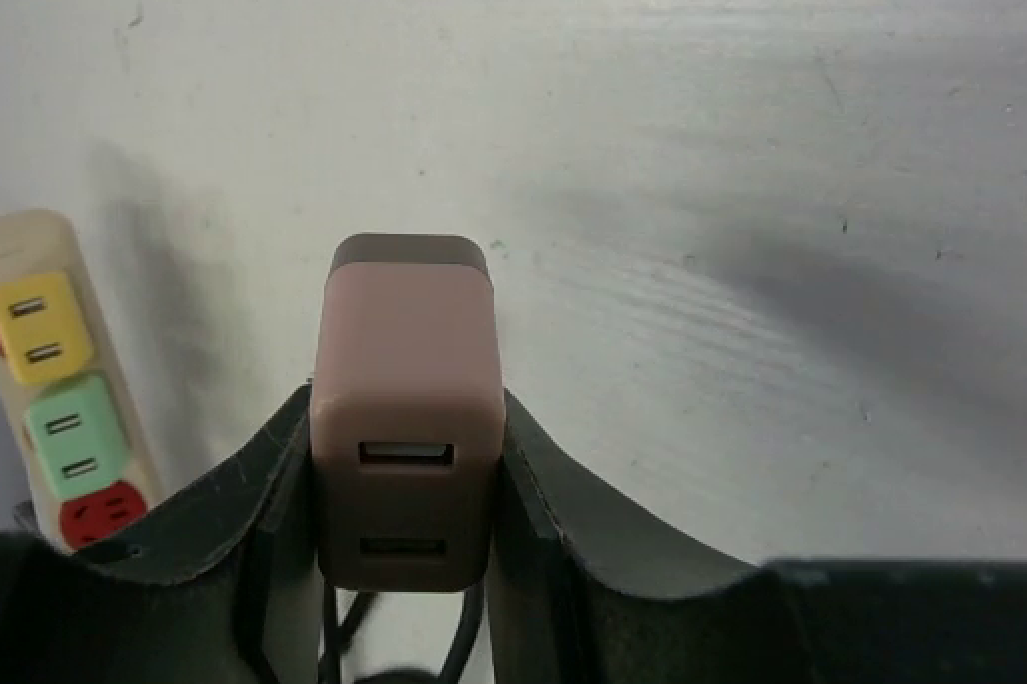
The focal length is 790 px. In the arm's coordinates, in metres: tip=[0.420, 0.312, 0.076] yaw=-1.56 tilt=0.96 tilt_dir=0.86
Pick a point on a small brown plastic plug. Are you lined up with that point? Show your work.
Small brown plastic plug: pixel (405, 343)
Spot straight below the gripper: (605, 329)
Gap right in the picture ~ 0.025 m, ignoring height (the point only appears left of the landing spot because of the viewpoint)
Gap up in the picture ~ 0.025 m
Picture right, in the arm's axes = (cos(yaw), sin(yaw)) = (cos(-1.56), sin(-1.56)) = (0.011, -1.000)
Picture up, in the arm's axes = (-sin(yaw), cos(yaw)) = (1.000, 0.011)
Move = gap right * picture right + gap up * picture up = 0.025 * (0.011, -1.000) + 0.025 * (1.000, 0.011) = (0.025, -0.025) m
Goal = tip + move = (0.420, 0.312) + (0.025, -0.025) = (0.445, 0.287) m
Distance to move = sqrt(0.025**2 + (-0.025)**2) = 0.035 m
Lined up (within 0.02 m)? 0.035 >= 0.02, so no
